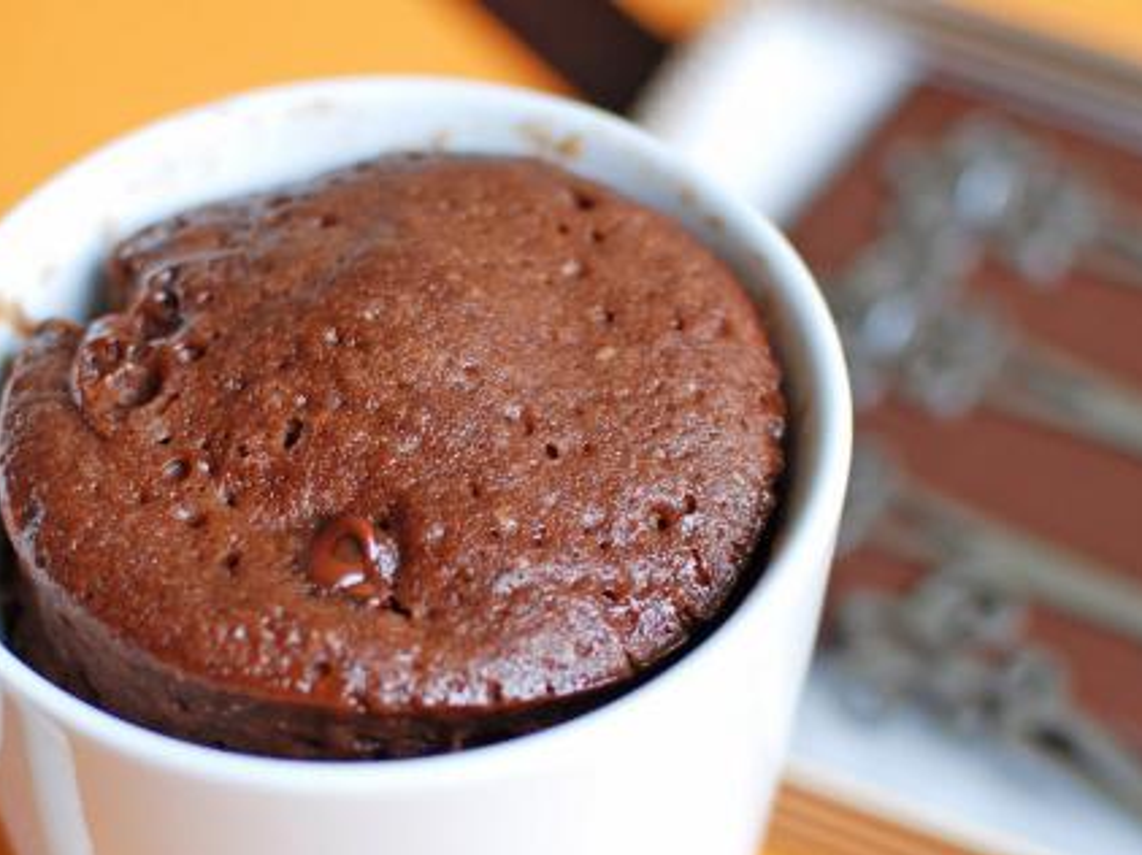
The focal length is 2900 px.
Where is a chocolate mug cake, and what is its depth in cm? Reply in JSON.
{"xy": [391, 458], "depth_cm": 25.7}
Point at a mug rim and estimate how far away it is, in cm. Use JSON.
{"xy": [437, 767], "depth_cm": 23.8}
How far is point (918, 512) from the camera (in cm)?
36.2
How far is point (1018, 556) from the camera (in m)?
0.355
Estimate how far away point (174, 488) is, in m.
0.258
